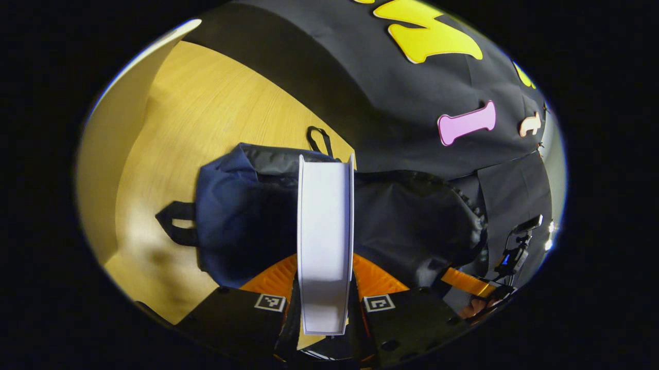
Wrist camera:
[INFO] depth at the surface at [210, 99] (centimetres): 19.4
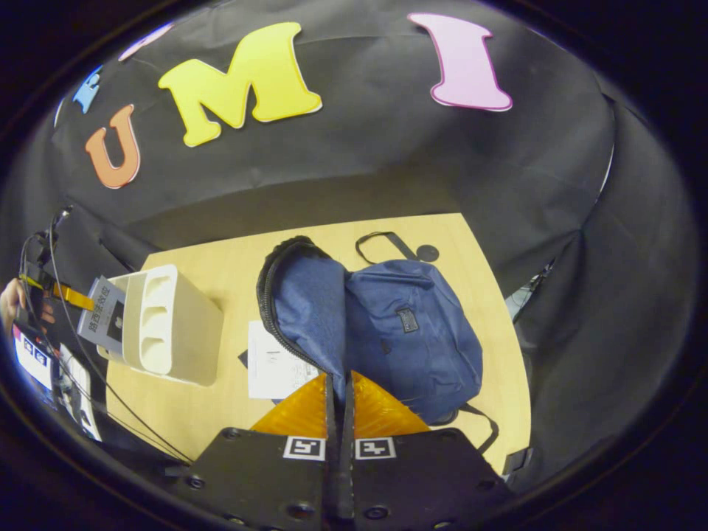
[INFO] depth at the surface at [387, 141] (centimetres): 47.4
